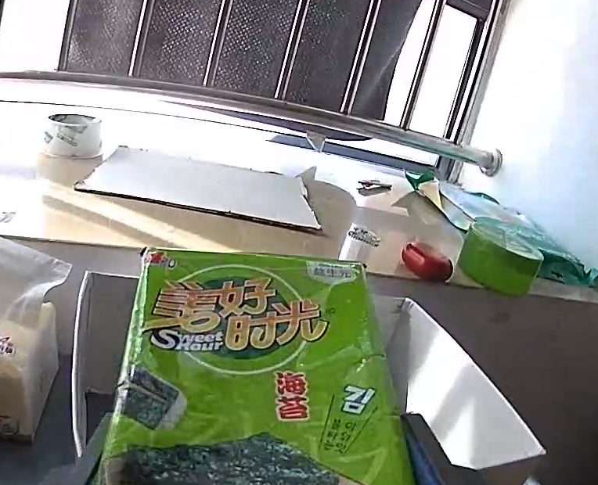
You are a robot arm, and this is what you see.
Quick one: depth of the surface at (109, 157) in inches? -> Approx. 24.0 inches
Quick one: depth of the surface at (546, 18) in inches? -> Approx. 32.8 inches
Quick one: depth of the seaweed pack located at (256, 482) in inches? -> Approx. 3.5 inches
